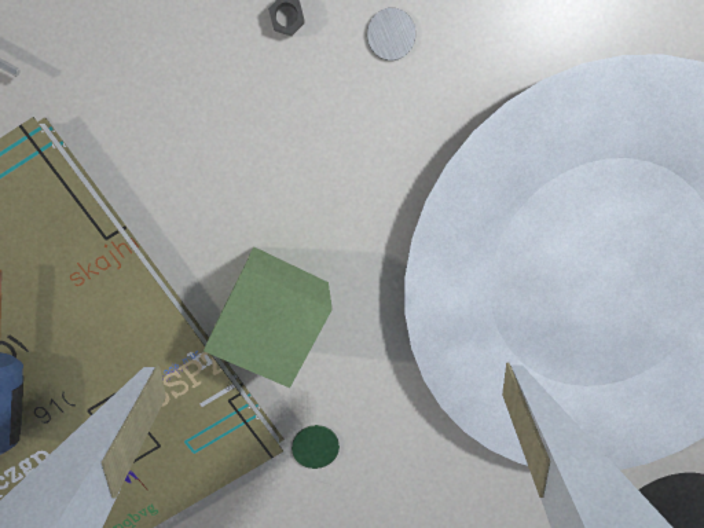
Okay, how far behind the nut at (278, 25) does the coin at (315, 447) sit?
54 mm
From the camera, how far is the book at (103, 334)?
233 mm
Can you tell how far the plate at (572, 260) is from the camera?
250 mm
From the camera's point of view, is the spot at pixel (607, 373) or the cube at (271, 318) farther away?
the spot at pixel (607, 373)
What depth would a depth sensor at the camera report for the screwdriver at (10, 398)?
220 mm
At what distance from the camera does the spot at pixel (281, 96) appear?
225 mm
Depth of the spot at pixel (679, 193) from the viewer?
246 mm
